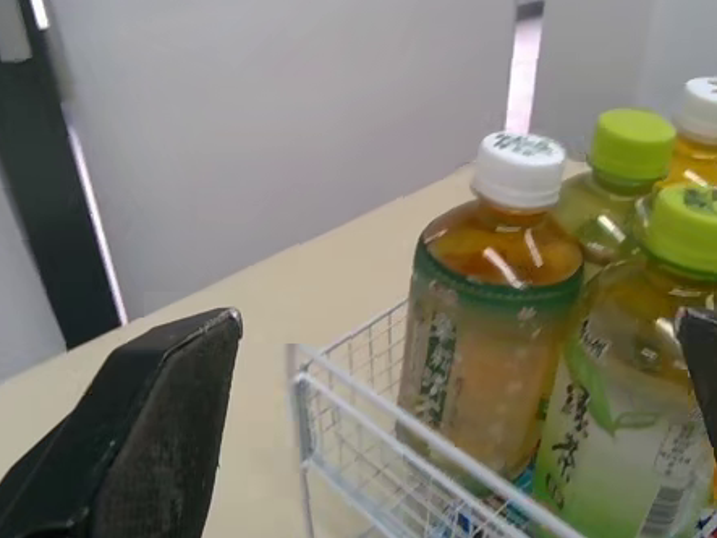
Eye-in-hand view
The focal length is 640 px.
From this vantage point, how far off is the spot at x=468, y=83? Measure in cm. 96.2 centimetres
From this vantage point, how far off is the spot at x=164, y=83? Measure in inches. 27.1 inches
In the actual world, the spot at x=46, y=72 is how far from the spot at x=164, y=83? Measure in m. 0.119 metres
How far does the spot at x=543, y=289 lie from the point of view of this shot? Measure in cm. 21.8 centimetres
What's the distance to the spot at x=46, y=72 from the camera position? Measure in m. 0.603 metres
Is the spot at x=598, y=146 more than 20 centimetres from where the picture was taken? yep
